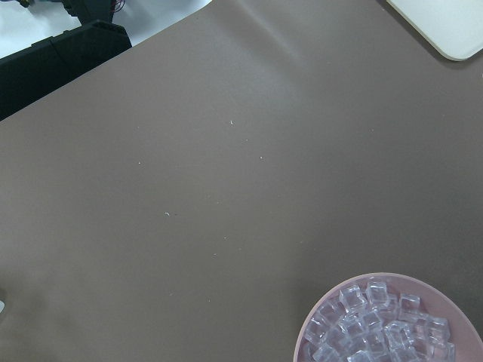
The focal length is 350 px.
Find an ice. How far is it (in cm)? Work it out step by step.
Pixel: (351, 298)
Opposite edges: (343, 304), (361, 294)
Span in the image = √((361 - 343)² + (304 - 294)²) = 21 px
Physical span ≈ 2.3 cm
Depth = focal length × physical span / span in the image = 350 × 2.3 / 21 = 38.3 cm
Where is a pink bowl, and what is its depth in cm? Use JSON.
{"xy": [465, 337], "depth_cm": 36.3}
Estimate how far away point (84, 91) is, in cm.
53.3
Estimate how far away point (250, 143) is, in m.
0.517
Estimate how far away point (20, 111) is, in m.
0.520
